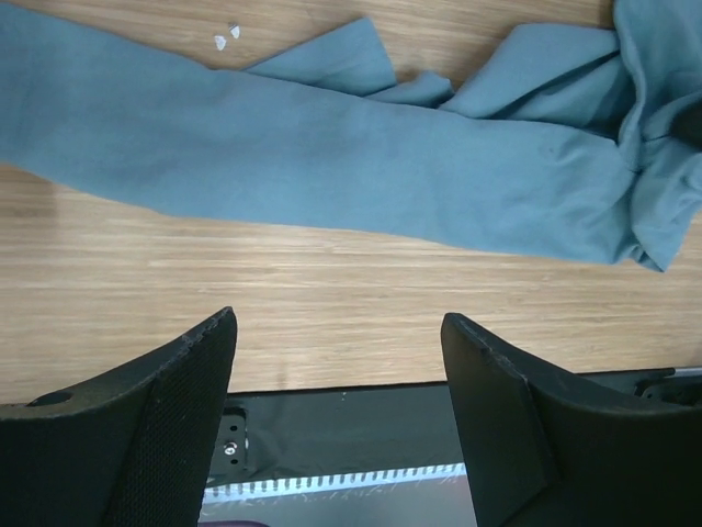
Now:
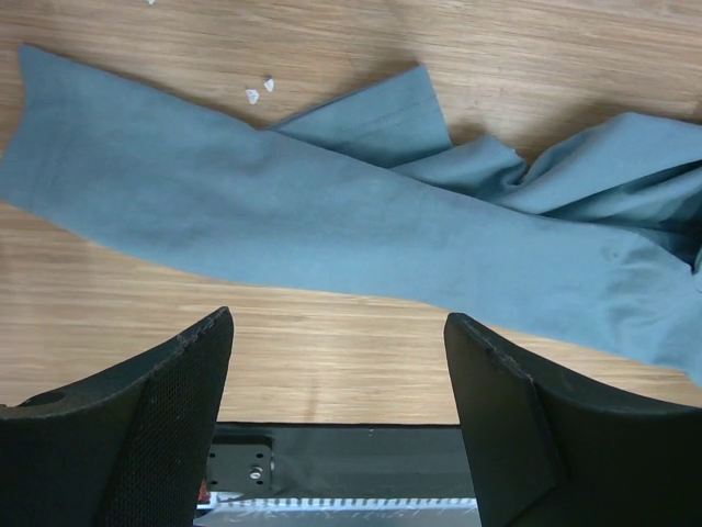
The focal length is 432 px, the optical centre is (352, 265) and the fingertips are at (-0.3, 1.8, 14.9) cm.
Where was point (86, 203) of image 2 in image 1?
[52, 147]
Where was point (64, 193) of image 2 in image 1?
[30, 139]
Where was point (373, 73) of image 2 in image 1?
[327, 22]
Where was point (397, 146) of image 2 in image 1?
[353, 85]
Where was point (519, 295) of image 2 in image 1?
[476, 211]
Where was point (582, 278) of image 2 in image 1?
[531, 186]
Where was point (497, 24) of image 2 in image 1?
out of view
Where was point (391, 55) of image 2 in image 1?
[342, 6]
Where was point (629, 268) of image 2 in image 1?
[566, 163]
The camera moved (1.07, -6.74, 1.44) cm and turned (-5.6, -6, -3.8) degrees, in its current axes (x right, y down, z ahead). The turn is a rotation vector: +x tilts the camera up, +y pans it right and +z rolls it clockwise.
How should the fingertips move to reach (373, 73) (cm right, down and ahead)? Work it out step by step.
Match in image 1: (327, 22)
Lens distortion: small
Without the rotation = (327, 22) rotated by (5.6, 6, 3.8) degrees = (391, -37)
Disparity in y = -37 - 73 = -110 px
Pixels from centre = -37 - 265 = -302 px
Depth = (focal length * move down - pixels from centre * move ahead) / disparity = (432 * (-6.74) - (-302) * 1.44) / (-110) = (-2911.68 - (-434.88)) / (-110) = -2476.8 / (-110) = 22.5 cm
Right of the camera = (x - centre x) * depth / focal length = (373 - 352) * 22.5 / 432 = 1.1 cm
Down from the camera = (y - centre y) * depth / focal length = (73 - 265) * 22.5 / 432 = -10.0 cm
Offset = (right, down, depth) - fingertips = (1.1, -10.0, 22.5) - (-0.3, 1.8, 14.9) = (1.4, -11.8, 7.6) cm
Between the fingers? no
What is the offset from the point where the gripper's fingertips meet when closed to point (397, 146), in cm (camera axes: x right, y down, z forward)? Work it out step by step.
Match in image 1: (353, 85)
Lens distortion: small
Without the rotation = (353, 85) rotated by (5.6, 6, 3.8) degrees = (414, 34)
Disparity in y = 34 - 146 = -112 px
Pixels from centre = 34 - 265 = -231 px
Depth = (focal length * move down - pixels from centre * move ahead) / disparity = (432 * (-6.74) - (-231) * 1.44) / (-112) = (-2911.68 - (-332.64)) / (-112) = -2579.04 / (-112) = 23.0 cm
Right of the camera = (x - centre x) * depth / focal length = (397 - 352) * 23.0 / 432 = 2.4 cm
Down from the camera = (y - centre y) * depth / focal length = (146 - 265) * 23.0 / 432 = -6.3 cm
Offset = (right, down, depth) - fingertips = (2.4, -6.3, 23.0) - (-0.3, 1.8, 14.9) = (2.7, -8.1, 8.1) cm
Between the fingers? no
